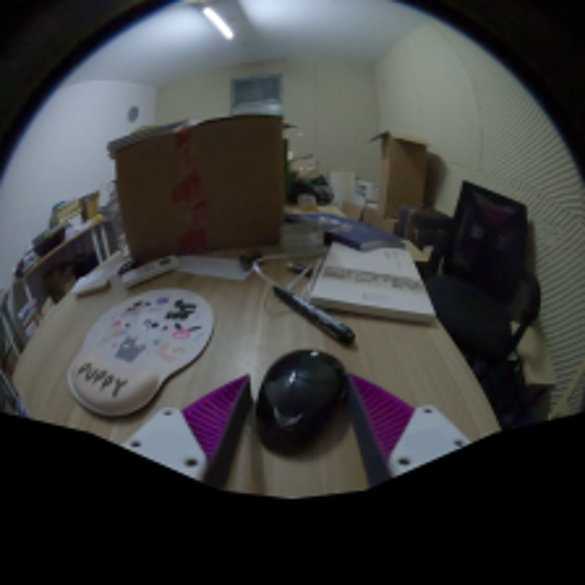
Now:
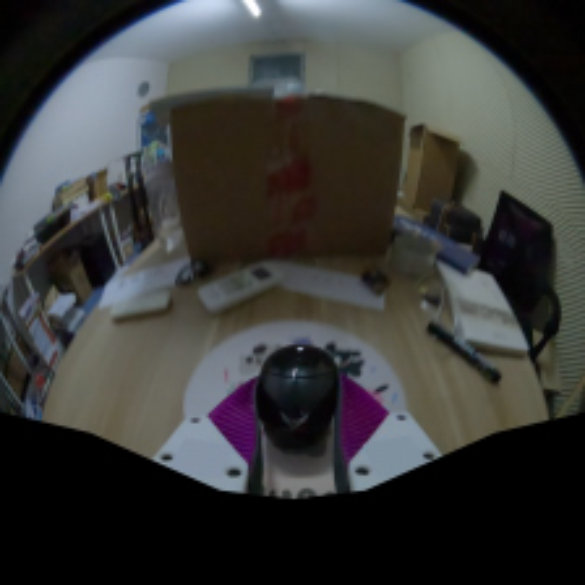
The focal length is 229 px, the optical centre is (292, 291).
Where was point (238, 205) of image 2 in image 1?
[156, 213]
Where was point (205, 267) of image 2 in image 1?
[136, 262]
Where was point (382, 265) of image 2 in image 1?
[271, 251]
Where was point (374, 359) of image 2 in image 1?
[204, 310]
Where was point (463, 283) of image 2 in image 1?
[351, 256]
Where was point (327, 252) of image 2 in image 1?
[226, 245]
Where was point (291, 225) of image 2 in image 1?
[193, 225]
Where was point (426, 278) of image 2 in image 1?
[312, 256]
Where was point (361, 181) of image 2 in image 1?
[243, 181]
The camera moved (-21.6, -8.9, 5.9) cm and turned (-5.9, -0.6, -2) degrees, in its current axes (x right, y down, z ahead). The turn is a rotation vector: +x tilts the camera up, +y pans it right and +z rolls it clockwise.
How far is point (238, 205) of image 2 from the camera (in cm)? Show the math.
Same point in image 1: (156, 213)
Lens distortion: too large to triangulate
Depth ≈ 36.8 cm
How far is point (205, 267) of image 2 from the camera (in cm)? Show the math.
Same point in image 1: (136, 262)
Lens distortion: too large to triangulate
Depth ≈ 39.7 cm
